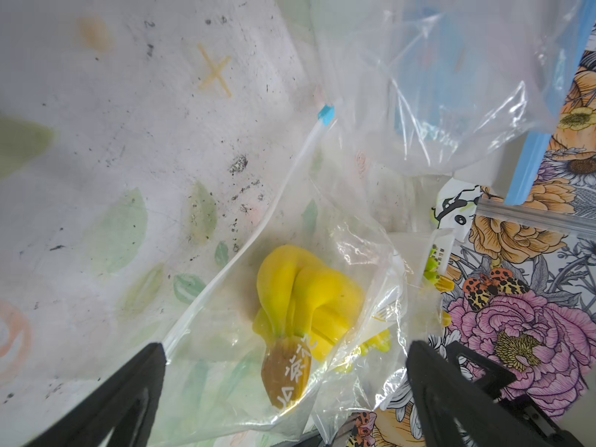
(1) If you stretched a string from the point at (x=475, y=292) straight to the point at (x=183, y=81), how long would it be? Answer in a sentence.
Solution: I'd say 0.93 m.
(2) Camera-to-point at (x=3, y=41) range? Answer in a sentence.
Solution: It's roughly 0.09 m from the lens.
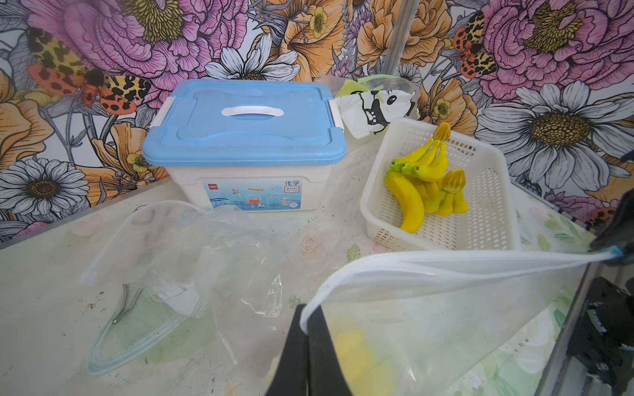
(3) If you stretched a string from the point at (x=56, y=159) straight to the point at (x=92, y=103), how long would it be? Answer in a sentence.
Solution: I'd say 0.13 m.
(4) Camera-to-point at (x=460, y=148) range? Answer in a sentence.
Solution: It's roughly 0.57 m from the lens.
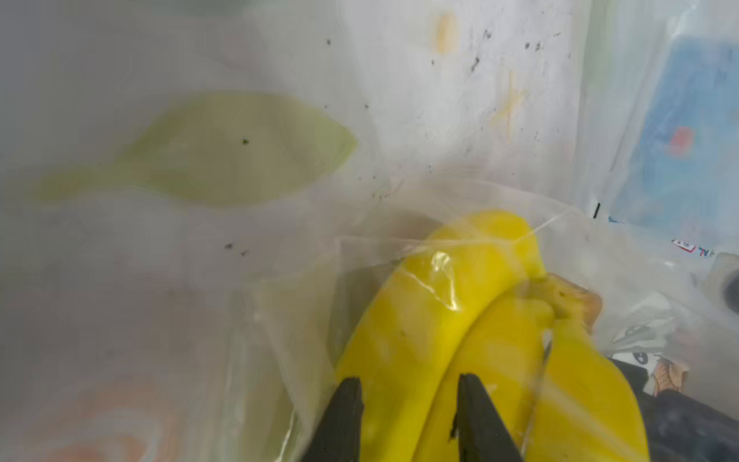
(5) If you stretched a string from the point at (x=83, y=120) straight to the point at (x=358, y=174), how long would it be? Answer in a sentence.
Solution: I'd say 0.06 m.
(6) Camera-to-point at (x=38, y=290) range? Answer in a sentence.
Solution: It's roughly 0.07 m from the lens.
